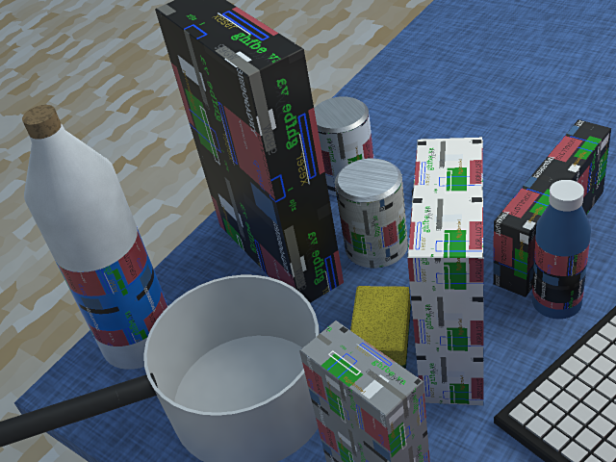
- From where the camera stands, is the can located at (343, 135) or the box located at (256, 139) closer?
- That's the box.
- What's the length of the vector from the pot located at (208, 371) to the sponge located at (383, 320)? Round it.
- 0.19 metres
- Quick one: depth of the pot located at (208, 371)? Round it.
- 0.86 metres from the camera.
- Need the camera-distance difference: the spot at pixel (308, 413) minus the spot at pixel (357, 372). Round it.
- That's about 0.16 metres.
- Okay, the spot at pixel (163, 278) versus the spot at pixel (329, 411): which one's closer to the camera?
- The spot at pixel (329, 411) is nearer the lens.
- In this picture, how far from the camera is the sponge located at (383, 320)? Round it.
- It's roughly 0.84 metres from the lens.
